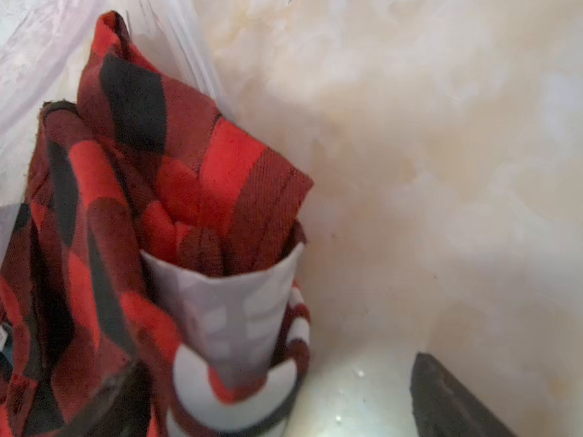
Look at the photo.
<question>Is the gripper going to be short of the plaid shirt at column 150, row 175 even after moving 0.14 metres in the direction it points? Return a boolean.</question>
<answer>false</answer>
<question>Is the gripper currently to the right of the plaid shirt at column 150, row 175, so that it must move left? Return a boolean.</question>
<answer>true</answer>
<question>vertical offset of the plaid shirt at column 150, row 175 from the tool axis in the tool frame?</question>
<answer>0.038 metres up</answer>
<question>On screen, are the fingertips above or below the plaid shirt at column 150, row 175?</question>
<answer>below</answer>
